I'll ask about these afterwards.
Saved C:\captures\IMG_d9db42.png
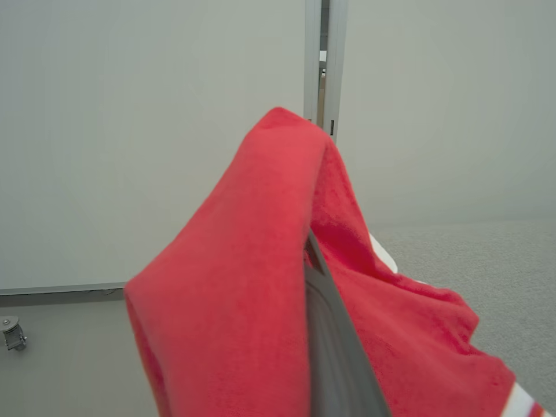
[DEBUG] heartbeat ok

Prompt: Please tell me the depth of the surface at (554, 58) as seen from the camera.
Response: about 64.1 centimeters

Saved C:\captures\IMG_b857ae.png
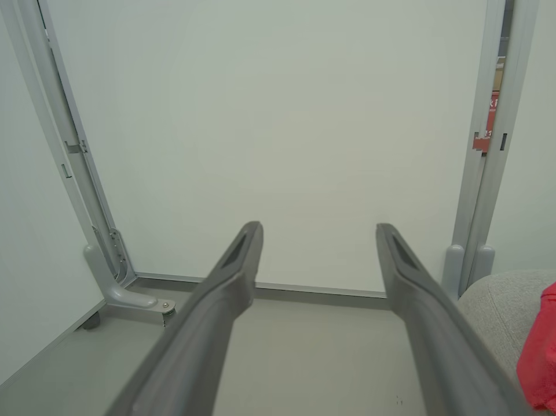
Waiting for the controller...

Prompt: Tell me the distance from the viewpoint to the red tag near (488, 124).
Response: about 52.9 centimeters

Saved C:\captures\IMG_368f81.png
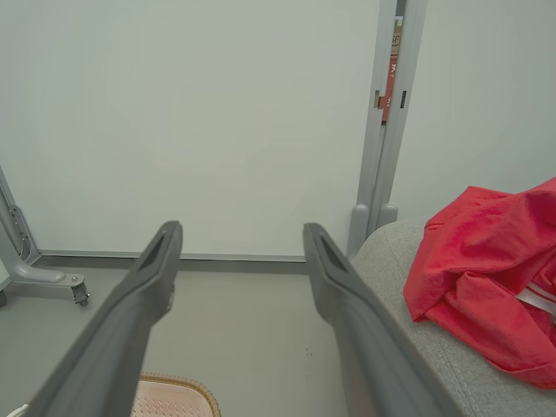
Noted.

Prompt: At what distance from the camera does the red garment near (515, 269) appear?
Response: about 29.2 centimeters

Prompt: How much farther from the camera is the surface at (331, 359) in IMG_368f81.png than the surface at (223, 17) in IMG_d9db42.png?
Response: 9.7 centimeters

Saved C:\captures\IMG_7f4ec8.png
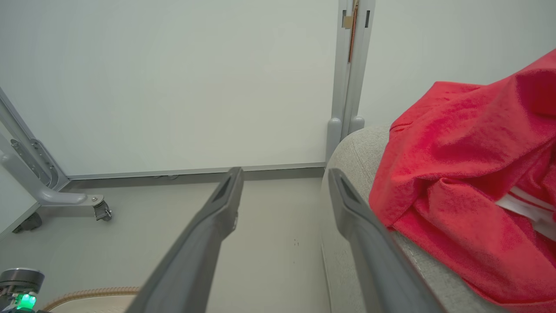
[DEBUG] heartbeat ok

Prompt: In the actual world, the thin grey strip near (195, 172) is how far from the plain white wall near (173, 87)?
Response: about 29.1 centimeters

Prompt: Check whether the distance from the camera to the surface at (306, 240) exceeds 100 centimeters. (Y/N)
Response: N

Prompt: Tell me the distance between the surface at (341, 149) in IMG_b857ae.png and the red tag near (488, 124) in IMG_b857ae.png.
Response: about 30.6 centimeters

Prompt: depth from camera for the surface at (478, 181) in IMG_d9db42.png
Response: about 76.8 centimeters

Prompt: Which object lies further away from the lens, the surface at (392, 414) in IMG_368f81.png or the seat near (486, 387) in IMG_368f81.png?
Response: the seat near (486, 387) in IMG_368f81.png

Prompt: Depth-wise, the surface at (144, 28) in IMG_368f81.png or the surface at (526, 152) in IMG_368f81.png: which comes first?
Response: the surface at (144, 28) in IMG_368f81.png

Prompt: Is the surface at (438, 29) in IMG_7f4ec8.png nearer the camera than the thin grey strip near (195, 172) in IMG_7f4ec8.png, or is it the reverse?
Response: the surface at (438, 29) in IMG_7f4ec8.png

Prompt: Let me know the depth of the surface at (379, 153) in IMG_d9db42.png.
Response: about 71.0 centimeters

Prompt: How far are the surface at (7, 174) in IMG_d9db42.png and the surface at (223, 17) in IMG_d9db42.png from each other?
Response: about 60.0 centimeters

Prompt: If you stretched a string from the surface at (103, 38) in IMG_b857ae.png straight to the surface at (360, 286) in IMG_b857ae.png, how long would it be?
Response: about 88.0 centimeters

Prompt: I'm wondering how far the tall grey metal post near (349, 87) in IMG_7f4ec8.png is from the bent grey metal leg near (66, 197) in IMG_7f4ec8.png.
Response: about 91.0 centimeters

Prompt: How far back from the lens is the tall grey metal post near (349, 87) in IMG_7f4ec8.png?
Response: about 58.3 centimeters

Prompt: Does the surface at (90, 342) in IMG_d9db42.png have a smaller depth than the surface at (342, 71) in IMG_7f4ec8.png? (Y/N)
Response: N

